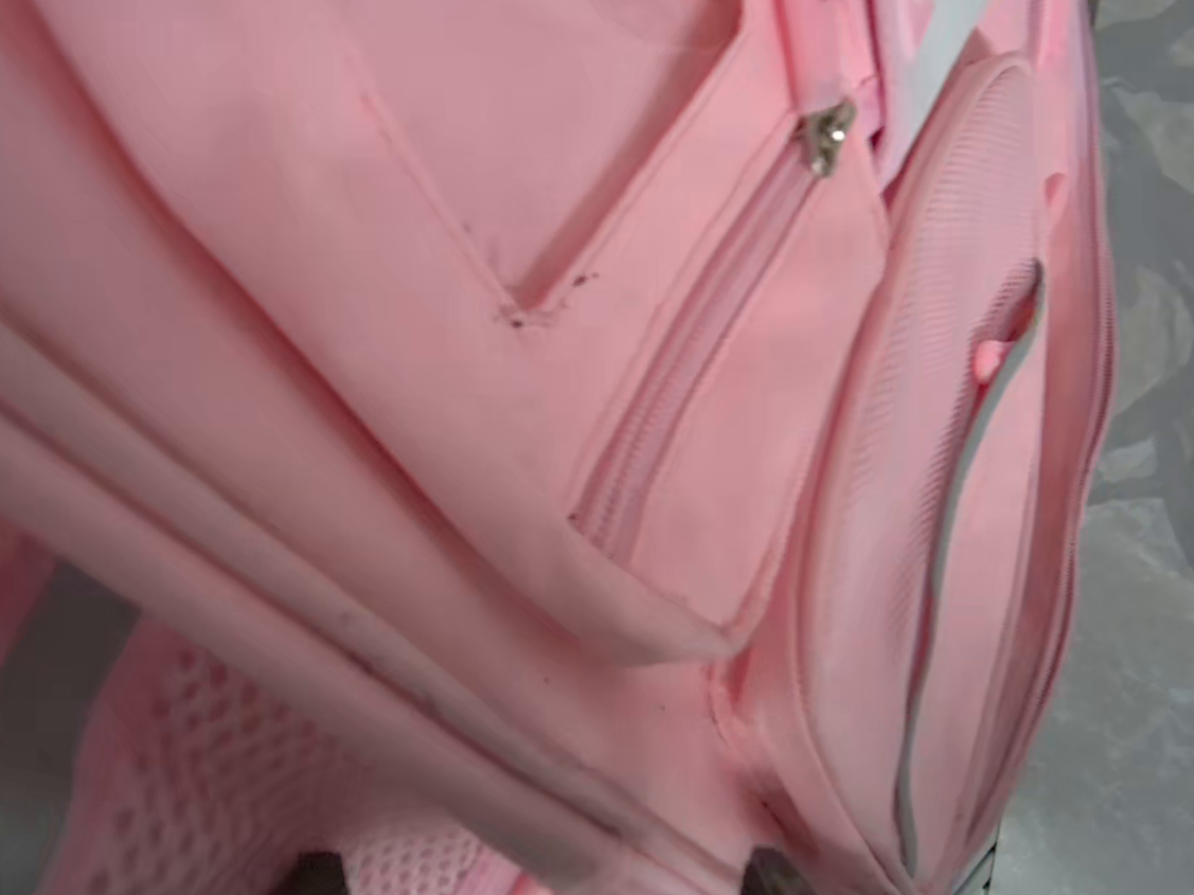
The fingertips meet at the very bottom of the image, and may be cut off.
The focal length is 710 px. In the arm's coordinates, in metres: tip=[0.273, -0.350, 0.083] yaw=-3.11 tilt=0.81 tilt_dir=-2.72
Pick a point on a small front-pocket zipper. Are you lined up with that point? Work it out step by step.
Small front-pocket zipper: at (620, 484)
Going straight down, the gripper lands at: (461, 824)
Offset right in the picture: about 0.017 m
Offset up in the picture: about 0.049 m
Picture right, in the arm's axes = (cos(yaw), sin(yaw)) = (cos(-3.11), sin(-3.11)) = (-1.000, -0.032)
Picture up, in the arm's axes = (-sin(yaw), cos(yaw)) = (0.032, -1.000)
Move = offset right * picture right + offset up * picture up = 0.017 * (-1.000, -0.032) + 0.049 * (0.032, -1.000) = (-0.015, -0.050) m
Goal = tip + move = (0.273, -0.350) + (-0.015, -0.050) = (0.258, -0.400) m
Length of the move = sqrt((-0.015)^2 + (-0.050)^2) = 0.052 m
Lined up (within 0.02 m)? 0.052 >= 0.02, so no
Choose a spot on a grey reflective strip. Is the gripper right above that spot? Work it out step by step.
Grey reflective strip: at (1008, 370)
Going straight down, the gripper lands at: (461, 824)
Offset right in the picture: about 0.188 m
Offset up in the picture: about 0.057 m
Picture right, in the arm's axes = (cos(yaw), sin(yaw)) = (cos(-3.11), sin(-3.11)) = (-1.000, -0.032)
Picture up, in the arm's axes = (-sin(yaw), cos(yaw)) = (0.032, -1.000)
Move = offset right * picture right + offset up * picture up = 0.188 * (-1.000, -0.032) + 0.057 * (0.032, -1.000) = (-0.186, -0.063) m
Goal = tip + move = (0.273, -0.350) + (-0.186, -0.063) = (0.087, -0.413) m
Length of the move = sqrt((-0.186)^2 + (-0.063)^2) = 0.196 m
Lined up (within 0.02 m)? 0.196 >= 0.02, so no
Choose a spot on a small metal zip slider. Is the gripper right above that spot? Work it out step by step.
Small metal zip slider: at (824, 127)
Going straight down, the gripper lands at: (461, 824)
Offset right in the picture: about 0.073 m
Offset up in the picture: about 0.101 m
Picture right, in the arm's axes = (cos(yaw), sin(yaw)) = (cos(-3.11), sin(-3.11)) = (-1.000, -0.032)
Picture up, in the arm's axes = (-sin(yaw), cos(yaw)) = (0.032, -1.000)
Move = offset right * picture right + offset up * picture up = 0.073 * (-1.000, -0.032) + 0.101 * (0.032, -1.000) = (-0.070, -0.103) m
Goal = tip + move = (0.273, -0.350) + (-0.070, -0.103) = (0.203, -0.453) m
Length of the move = sqrt((-0.070)^2 + (-0.103)^2) = 0.125 m
Lined up (within 0.02 m)? 0.125 >= 0.02, so no
